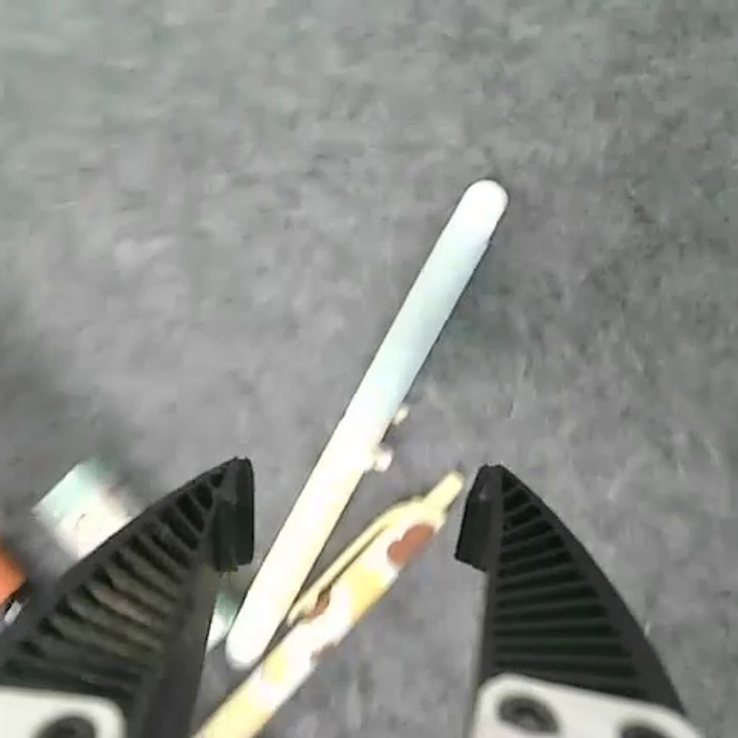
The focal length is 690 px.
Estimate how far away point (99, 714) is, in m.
0.07
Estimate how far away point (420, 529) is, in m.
0.19
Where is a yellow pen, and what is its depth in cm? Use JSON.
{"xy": [339, 601], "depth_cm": 18.4}
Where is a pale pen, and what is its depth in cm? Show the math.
Position in the image: (380, 392)
Opposite edges: (240, 668), (501, 188)
Apparent size = sqrt((501 - 240)**2 + (668 - 188)**2) = 546 px
True size ~ 15.0 cm
Depth = focal length * true size / apparent size = 690 * 15.0 / 546 = 19.0 cm
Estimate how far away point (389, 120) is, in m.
0.20
